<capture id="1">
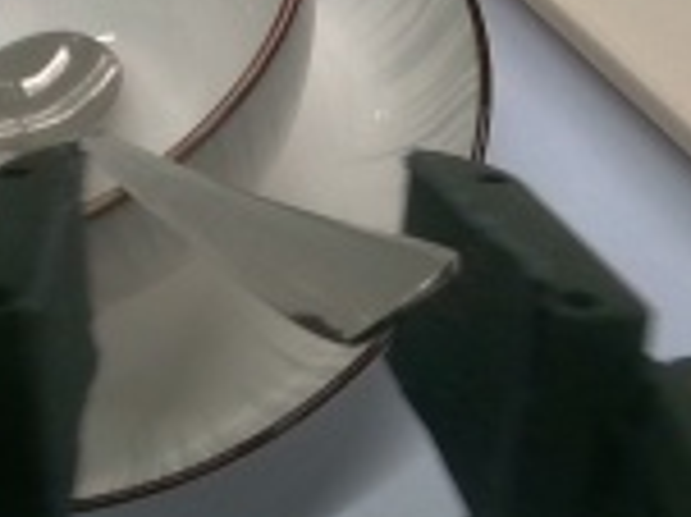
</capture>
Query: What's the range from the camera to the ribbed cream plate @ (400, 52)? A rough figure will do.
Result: About 9 in.
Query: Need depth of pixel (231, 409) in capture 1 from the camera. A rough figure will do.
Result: About 7 in.
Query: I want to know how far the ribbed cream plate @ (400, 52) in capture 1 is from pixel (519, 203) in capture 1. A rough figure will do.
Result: About 5 in.
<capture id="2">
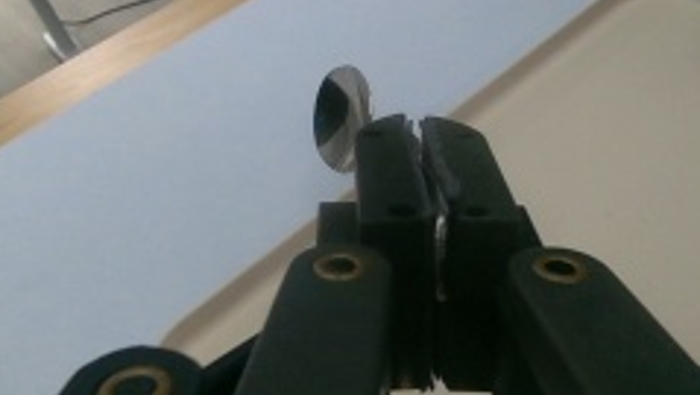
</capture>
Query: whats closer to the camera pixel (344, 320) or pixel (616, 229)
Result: Pixel (344, 320).
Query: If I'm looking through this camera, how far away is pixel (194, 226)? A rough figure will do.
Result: About 13 in.
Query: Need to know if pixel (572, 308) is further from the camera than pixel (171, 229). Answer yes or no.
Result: No.
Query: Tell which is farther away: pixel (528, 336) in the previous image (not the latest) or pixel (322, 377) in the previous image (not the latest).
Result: Pixel (322, 377) in the previous image (not the latest).
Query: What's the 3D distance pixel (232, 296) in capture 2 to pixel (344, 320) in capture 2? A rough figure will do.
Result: About 9 in.
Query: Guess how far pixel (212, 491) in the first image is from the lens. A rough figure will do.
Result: About 7 in.
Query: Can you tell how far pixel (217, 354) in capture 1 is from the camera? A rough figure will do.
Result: About 8 in.
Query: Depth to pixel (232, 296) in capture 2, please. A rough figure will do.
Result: About 11 in.
